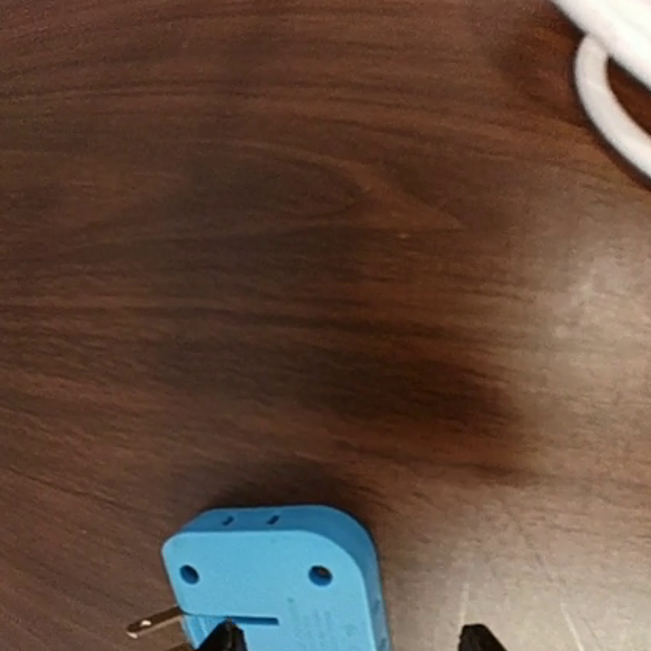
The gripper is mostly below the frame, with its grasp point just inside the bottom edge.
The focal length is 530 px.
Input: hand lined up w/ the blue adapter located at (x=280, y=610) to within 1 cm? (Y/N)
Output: N
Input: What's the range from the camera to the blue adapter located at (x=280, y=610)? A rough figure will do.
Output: 12 cm
